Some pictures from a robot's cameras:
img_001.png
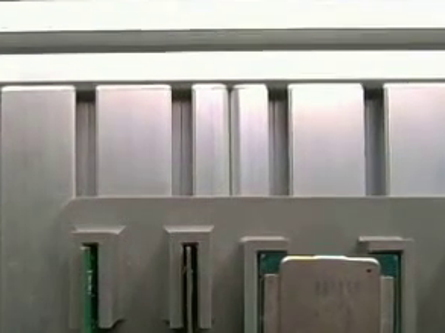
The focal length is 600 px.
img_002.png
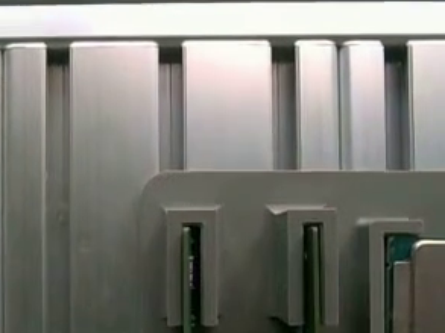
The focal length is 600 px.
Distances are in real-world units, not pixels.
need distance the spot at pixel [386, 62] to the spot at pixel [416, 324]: around 9.6 cm
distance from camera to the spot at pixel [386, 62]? around 22.9 cm
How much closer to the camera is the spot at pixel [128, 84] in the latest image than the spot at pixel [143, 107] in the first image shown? 3.8 cm
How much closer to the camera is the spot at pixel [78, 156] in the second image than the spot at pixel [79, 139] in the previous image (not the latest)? 4.2 cm
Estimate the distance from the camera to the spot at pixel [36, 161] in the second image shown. around 20.7 cm
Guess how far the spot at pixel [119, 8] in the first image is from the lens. around 25.7 cm
